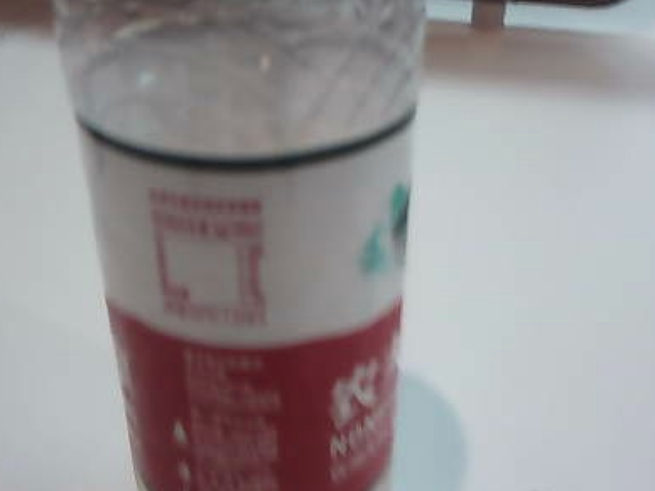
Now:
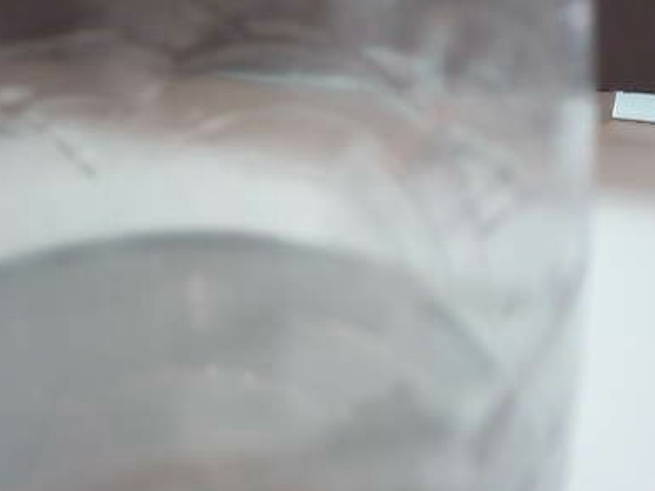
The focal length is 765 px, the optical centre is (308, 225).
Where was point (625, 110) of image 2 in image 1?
[516, 19]
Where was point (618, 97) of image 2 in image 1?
[508, 6]
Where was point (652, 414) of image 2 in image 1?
[521, 220]
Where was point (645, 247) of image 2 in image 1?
[524, 118]
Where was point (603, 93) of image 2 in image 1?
out of view
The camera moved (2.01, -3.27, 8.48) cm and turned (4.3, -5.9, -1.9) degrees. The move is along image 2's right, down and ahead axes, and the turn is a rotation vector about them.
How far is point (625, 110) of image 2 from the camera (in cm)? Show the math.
Same point in image 1: (516, 19)
Lens distortion: small
With the camera's turn undone = (516, 19) rotated by (-4.3, 5.9, 1.9) degrees = (605, 82)
Parallax in y = 82 − 110 = -28 px
Pixels from centre = 82 − 225 = -143 px
Depth = (focal length × move down − pixels from centre × move ahead) / parallax = (765 × (-3.27) − (-143) × 8.48) / (-28) = (-2501.55 − (-1212.64)) / (-28) = -1288.91 / (-28) = 46.0 cm
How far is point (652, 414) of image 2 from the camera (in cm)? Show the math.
Same point in image 1: (521, 220)
Lens distortion: small
With the camera's turn undone = (521, 220) rotated by (-4.3, 5.9, 1.9) degrees = (609, 287)
Parallax in y = 287 − 414 = -127 px
Pixels from centre = 287 − 225 = 62 px
Depth = (focal length × move down − pixels from centre × move ahead) / parallax = (765 × (-3.27) − 62 × 8.48) / (-127) = (-2501.55 − 525.76) / (-127) = -3027.31 / (-127) = 23.8 cm
